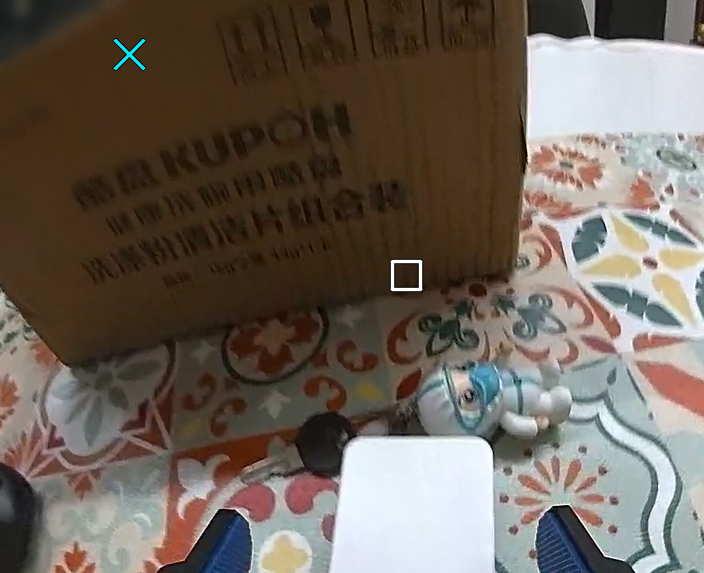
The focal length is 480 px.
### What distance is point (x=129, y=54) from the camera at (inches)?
4.9

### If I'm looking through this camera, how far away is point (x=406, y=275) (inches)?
8.0

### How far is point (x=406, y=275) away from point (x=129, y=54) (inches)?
5.5

